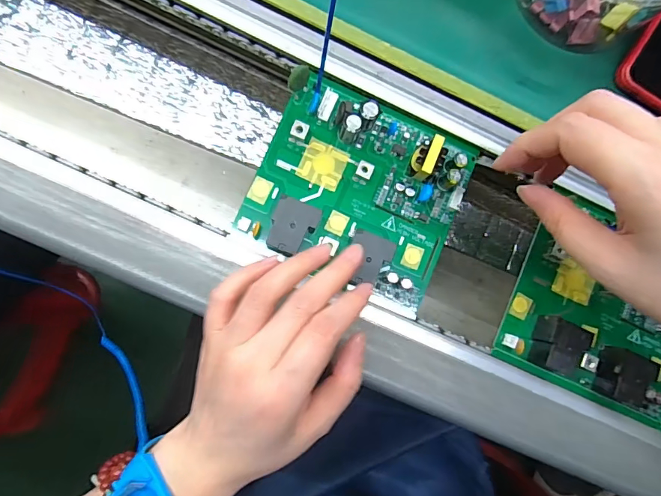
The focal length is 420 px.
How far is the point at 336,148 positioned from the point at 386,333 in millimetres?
123

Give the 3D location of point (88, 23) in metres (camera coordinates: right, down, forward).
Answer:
(-0.203, -0.189, 0.351)

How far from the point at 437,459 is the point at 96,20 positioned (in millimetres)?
503

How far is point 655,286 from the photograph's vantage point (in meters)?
0.17

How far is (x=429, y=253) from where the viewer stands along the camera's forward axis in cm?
27.6

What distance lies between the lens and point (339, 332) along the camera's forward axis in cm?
20.0

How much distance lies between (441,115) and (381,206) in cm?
7.4

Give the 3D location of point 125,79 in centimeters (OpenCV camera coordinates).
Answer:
(-17.3, -14.2, 35.3)

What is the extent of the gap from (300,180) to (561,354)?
0.20 m

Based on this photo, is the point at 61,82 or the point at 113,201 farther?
the point at 61,82

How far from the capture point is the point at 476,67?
0.29m

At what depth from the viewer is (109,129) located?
0.35 meters

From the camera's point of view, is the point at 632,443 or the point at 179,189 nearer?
the point at 632,443

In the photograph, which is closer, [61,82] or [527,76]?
[527,76]

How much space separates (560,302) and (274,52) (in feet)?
0.84

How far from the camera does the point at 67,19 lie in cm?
35.0

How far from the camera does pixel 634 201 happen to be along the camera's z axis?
0.16 meters

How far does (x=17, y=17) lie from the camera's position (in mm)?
346

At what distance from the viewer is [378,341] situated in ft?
0.84

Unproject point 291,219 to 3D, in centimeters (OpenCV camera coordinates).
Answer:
(-2.3, -1.7, 24.6)

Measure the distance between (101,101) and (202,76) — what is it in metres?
0.09

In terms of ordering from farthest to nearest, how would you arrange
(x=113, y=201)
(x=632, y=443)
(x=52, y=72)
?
1. (x=52, y=72)
2. (x=632, y=443)
3. (x=113, y=201)

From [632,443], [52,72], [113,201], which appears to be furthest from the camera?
[52,72]
